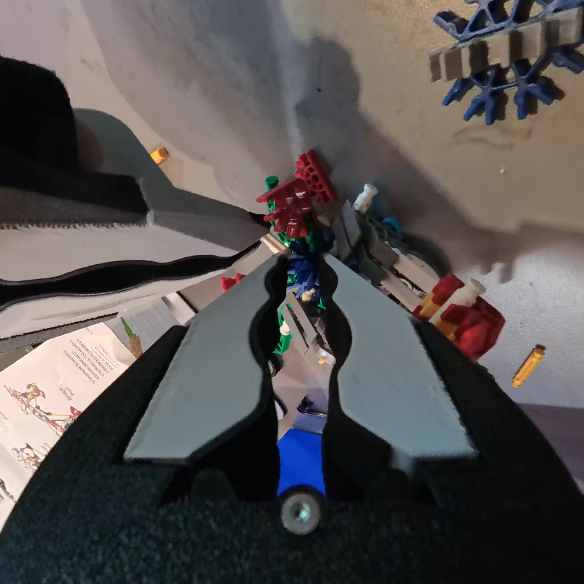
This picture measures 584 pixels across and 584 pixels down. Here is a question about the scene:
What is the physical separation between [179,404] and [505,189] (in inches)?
4.51

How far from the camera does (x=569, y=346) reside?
0.128 meters

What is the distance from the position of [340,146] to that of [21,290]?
0.118 m

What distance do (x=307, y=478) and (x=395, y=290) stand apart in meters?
0.232

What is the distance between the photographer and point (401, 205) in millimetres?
135

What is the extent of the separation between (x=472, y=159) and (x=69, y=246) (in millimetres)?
122

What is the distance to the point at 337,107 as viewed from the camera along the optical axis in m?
0.127

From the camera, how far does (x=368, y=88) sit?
0.380 feet

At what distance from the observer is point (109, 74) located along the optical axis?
0.634ft

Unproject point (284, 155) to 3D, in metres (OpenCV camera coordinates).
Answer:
(-0.002, -0.061, 0.156)

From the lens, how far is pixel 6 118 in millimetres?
83

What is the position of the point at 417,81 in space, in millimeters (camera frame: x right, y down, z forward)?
(40, -66, 106)

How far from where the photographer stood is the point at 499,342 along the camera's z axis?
0.146m

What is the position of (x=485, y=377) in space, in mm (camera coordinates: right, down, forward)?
(44, 19, 76)

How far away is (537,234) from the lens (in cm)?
11.1

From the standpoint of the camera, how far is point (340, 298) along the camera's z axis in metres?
0.105
